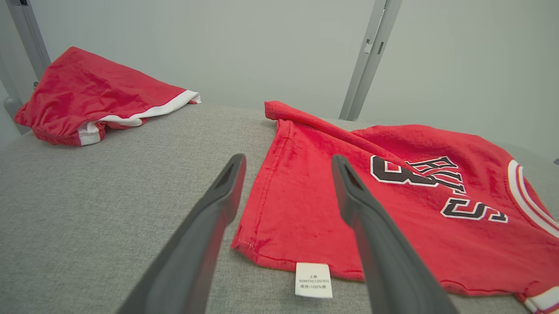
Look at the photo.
Can you tell whether the small white rectangular care label is broader than 2 in?
=> No.
distance camera the red fabric jersey at pixel (463, 166)
Measure in inches. Leave out the unit.
=> 11.7
Work out how far the red fabric jersey at pixel (463, 166) is from the small white rectangular care label at pixel (313, 282). Measure in inches. Leave out the unit.
=> 11.3
